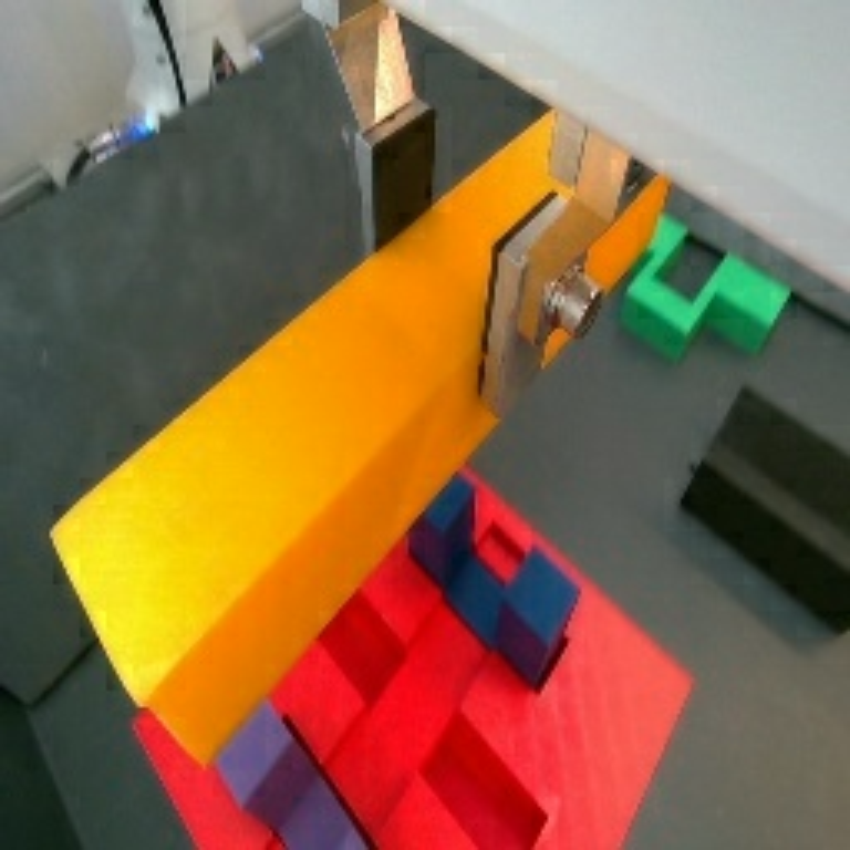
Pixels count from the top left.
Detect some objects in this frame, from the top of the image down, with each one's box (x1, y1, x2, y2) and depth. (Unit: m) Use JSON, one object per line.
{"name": "green U-shaped block", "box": [621, 216, 790, 362], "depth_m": 0.460}
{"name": "black block", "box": [681, 388, 850, 631], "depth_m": 0.401}
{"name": "red board", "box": [136, 475, 691, 850], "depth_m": 0.298}
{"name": "purple block", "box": [216, 701, 315, 827], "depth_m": 0.234}

